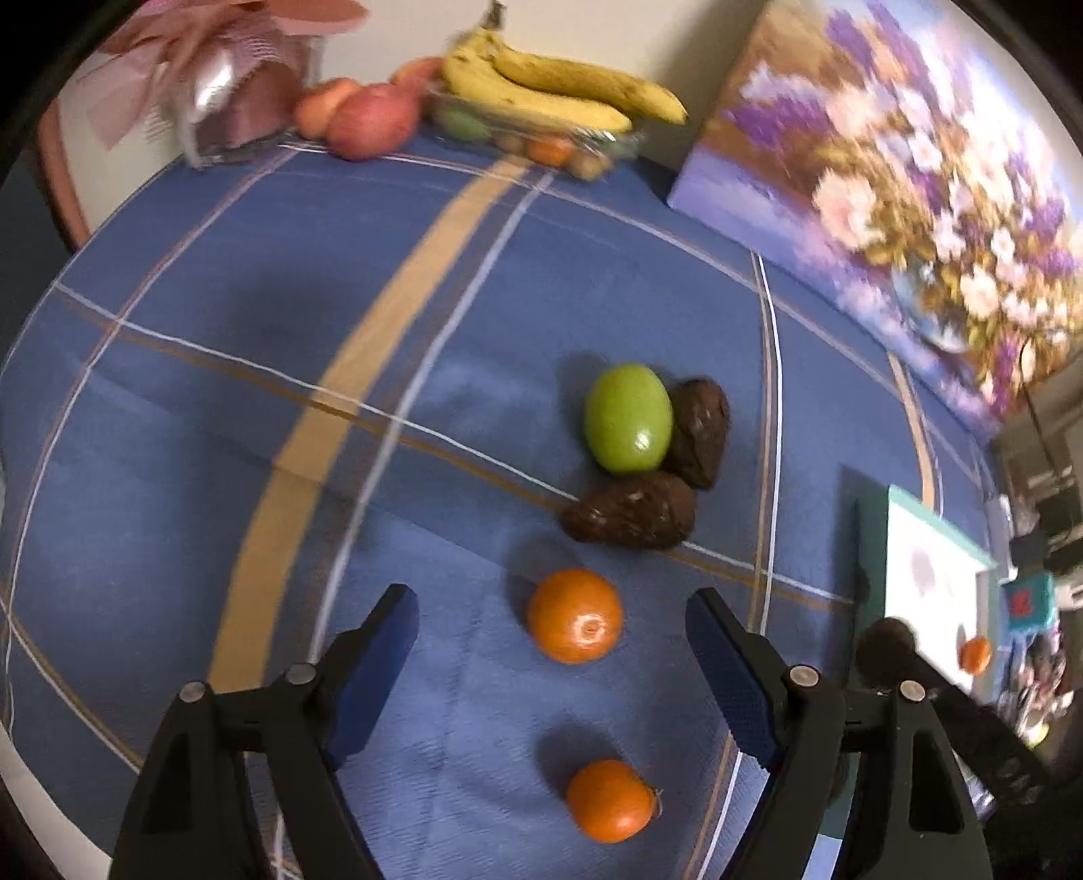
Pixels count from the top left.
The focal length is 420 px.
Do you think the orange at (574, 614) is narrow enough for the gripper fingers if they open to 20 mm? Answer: No
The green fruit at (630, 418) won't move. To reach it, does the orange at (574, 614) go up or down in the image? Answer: up
